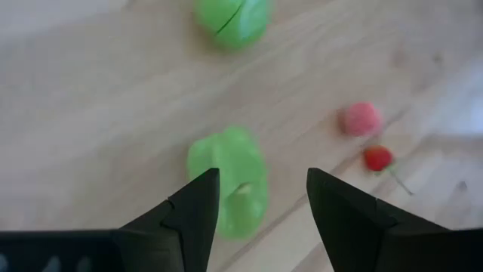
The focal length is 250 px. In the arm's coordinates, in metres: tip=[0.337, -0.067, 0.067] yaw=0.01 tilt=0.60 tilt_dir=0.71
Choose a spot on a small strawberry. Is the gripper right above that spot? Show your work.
Small strawberry: at (378, 155)
Going straight down, the gripper lands at: (230, 172)
Offset right in the image ≈ 0.168 m
Offset up in the image ≈ 0.005 m
Image right, in the arm's axes = (cos(yaw), sin(yaw)) = (cos(0.01), sin(0.01)) = (1.000, 0.010)
Image up, in the arm's axes = (-sin(yaw), cos(yaw)) = (-0.010, 1.000)
Move = offset right × image right + offset up × image up = 0.168 × (1.000, 0.010) + 0.005 × (-0.010, 1.000) = (0.168, 0.007) m
New position = tip + move = (0.337, -0.067) + (0.168, 0.007) = (0.505, -0.060) m
Distance to move = √(0.168² + 0.007²) = 0.168 m
Lined up (within 0.02 m)? 0.168 ≥ 0.02, so no
